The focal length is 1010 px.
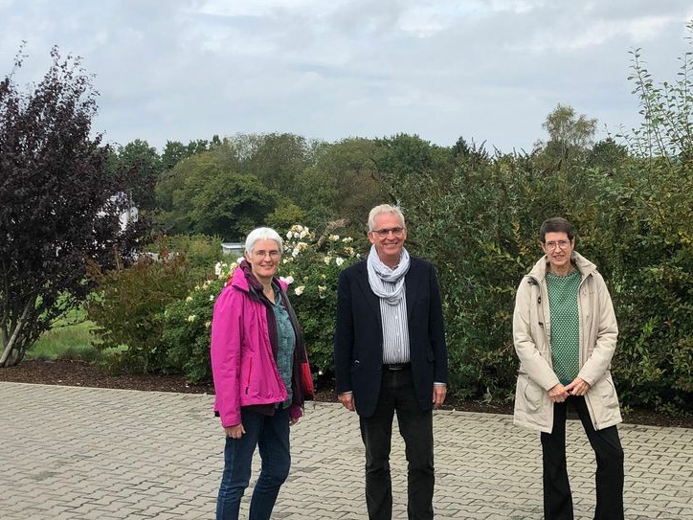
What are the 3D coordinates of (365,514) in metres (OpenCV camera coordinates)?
(0.12, 1.62, 6.41)

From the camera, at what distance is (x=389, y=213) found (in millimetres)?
5421

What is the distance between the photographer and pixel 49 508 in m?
6.73

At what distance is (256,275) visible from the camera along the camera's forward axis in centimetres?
540

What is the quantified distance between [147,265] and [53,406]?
2.71m

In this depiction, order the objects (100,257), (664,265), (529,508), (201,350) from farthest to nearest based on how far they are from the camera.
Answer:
1. (100,257)
2. (201,350)
3. (664,265)
4. (529,508)

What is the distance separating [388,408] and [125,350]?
8257 mm

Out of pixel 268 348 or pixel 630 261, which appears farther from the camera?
pixel 630 261

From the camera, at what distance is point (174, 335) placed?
11906mm

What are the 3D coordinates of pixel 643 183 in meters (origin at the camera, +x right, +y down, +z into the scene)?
(2.76, -0.71, 9.25)

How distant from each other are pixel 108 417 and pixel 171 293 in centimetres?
295

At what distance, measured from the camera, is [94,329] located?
13.5 metres

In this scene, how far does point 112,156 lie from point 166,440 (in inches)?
260

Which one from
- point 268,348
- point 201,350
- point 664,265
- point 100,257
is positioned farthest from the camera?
point 100,257

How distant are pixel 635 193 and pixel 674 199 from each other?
0.43 meters

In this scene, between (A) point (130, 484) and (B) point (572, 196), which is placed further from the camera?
(B) point (572, 196)

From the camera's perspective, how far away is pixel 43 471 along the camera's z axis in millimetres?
7780

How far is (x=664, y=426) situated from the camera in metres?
9.05

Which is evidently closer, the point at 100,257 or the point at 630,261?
the point at 630,261

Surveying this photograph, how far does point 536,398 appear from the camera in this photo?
18.3 feet

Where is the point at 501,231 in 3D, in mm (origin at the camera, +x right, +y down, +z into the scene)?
(1502, -279, 9734)

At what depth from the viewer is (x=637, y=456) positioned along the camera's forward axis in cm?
786

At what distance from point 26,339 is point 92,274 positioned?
1908 millimetres
